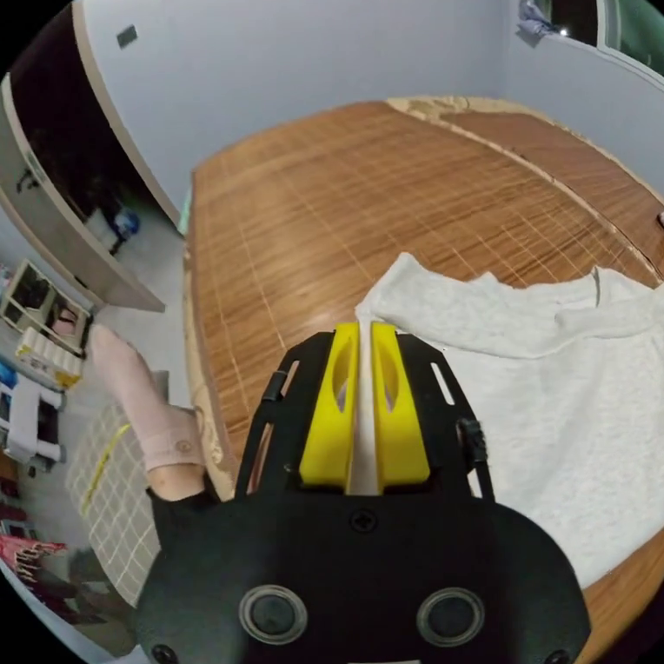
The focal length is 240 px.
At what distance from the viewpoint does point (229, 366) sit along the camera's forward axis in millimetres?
293

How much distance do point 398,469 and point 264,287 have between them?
31.9cm

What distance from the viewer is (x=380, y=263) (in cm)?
31.9

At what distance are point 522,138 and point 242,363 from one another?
3.210ft

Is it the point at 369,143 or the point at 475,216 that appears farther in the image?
the point at 369,143

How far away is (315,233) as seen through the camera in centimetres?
37.5

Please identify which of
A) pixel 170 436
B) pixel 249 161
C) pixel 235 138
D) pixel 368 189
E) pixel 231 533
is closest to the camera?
pixel 231 533

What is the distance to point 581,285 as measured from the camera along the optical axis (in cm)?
22.7

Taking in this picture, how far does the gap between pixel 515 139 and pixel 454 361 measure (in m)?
0.796

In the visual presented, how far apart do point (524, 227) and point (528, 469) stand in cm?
36.7

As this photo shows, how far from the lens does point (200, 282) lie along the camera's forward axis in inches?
15.01

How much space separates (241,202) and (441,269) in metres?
0.444

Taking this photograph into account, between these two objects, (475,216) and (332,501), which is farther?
(475,216)

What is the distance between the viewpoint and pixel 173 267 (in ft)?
4.478

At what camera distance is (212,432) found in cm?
26.6

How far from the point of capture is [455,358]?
23.6cm

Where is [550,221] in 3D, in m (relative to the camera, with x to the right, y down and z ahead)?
(0.387, -0.205, 0.299)

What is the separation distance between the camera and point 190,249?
17.47 inches

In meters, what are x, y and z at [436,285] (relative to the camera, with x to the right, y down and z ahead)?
(0.122, -0.055, 0.267)

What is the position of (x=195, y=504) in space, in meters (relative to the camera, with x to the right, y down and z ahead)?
(-0.162, 0.193, 0.217)

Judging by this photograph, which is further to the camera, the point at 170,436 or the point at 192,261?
the point at 192,261

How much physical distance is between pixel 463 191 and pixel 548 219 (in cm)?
17.2

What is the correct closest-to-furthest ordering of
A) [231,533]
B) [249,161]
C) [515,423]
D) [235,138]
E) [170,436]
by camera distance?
[231,533] → [515,423] → [170,436] → [249,161] → [235,138]
